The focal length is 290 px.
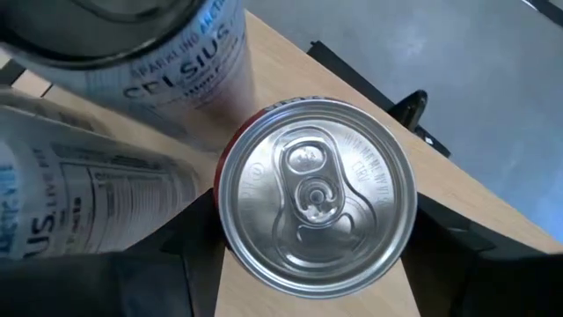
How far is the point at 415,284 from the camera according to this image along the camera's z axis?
9.0 cm

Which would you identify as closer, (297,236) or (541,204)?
(297,236)

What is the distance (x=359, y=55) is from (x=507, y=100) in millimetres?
704

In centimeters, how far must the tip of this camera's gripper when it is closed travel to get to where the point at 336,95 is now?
12.6

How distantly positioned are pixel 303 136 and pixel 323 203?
2.0cm

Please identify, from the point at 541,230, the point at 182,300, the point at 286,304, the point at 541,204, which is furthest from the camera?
the point at 541,204

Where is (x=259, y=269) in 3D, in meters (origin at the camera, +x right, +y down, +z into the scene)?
(-0.006, 0.030, 0.078)

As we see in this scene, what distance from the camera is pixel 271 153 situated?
0.269 ft

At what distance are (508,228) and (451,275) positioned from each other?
0.189 meters

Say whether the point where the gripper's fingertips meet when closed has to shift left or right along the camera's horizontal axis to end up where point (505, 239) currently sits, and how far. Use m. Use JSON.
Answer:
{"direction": "right", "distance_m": 0.045}

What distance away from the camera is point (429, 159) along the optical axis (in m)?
0.214

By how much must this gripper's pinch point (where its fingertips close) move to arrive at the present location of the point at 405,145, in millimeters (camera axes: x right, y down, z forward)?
(82, -28, 104)

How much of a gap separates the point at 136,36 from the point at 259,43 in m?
0.173

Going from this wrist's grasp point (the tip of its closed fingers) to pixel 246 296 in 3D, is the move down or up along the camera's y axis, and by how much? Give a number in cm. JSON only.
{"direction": "down", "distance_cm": 7.6}

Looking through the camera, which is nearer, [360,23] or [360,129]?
[360,129]

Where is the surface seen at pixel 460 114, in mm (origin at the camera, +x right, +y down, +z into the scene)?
(798, -197, 1271)

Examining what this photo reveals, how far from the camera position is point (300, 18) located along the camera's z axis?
1290mm

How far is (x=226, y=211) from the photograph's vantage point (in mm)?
80

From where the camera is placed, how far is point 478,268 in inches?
2.56

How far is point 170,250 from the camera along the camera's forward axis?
0.065 meters

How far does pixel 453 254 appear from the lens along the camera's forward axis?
0.240ft

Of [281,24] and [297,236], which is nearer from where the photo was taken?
[297,236]

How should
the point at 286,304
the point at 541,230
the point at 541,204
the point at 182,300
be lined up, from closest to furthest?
the point at 182,300, the point at 286,304, the point at 541,230, the point at 541,204

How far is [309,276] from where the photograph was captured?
3.11 inches

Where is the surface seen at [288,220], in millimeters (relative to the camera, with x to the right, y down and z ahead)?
(2, 17, 81)

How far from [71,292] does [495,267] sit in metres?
0.077

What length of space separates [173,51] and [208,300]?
0.075 meters
